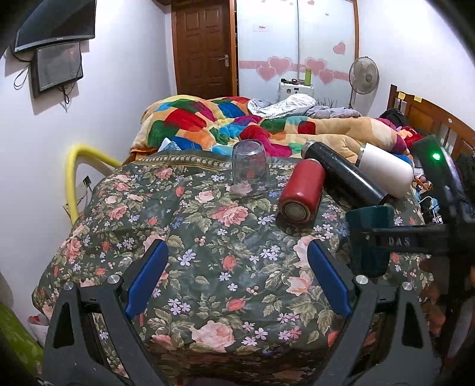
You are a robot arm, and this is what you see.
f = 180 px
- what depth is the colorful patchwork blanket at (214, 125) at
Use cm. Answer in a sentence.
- I'd estimate 77.7 cm.
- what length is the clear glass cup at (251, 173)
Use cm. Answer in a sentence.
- It's about 10.2 cm long.
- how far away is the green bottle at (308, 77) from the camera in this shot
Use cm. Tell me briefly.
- Looks like 149.1 cm.
